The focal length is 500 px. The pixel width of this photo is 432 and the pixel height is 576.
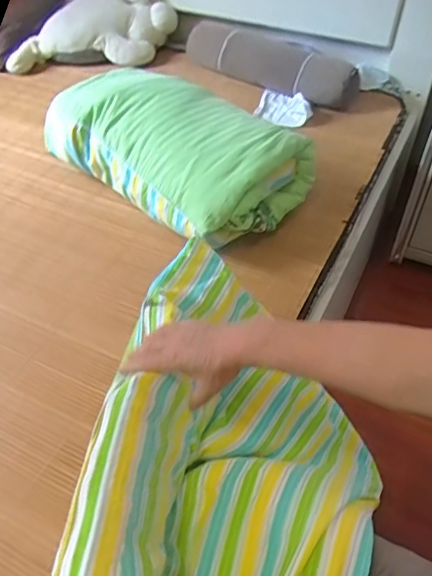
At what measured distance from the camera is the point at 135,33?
1501 mm

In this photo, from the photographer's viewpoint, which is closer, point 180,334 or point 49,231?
point 180,334

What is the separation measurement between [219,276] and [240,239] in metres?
0.24

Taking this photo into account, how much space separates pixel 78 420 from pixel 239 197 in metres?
0.45

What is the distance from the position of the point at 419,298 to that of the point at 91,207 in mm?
907

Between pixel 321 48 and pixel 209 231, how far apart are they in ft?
2.58

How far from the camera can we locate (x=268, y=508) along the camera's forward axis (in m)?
0.54

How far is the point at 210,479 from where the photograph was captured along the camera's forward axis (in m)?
0.58

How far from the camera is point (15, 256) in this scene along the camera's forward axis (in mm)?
973

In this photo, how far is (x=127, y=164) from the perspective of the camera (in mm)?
965

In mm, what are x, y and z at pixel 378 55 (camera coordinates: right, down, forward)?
(425, -609, 1322)

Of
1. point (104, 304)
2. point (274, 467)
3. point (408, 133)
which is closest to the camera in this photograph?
point (274, 467)

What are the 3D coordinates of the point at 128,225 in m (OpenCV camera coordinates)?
(-0.179, -0.128, 1.029)

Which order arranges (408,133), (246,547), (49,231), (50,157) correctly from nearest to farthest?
(246,547), (49,231), (50,157), (408,133)

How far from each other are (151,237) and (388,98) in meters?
0.76

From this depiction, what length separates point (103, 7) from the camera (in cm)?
149.6

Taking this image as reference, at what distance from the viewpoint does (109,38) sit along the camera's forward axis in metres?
1.44

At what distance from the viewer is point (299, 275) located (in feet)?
2.95

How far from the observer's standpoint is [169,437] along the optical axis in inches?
20.71

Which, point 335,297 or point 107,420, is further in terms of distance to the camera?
point 335,297

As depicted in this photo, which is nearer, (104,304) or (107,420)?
(107,420)

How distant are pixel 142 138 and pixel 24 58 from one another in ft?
2.57

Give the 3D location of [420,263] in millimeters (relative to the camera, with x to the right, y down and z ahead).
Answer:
(588, -71, 1416)
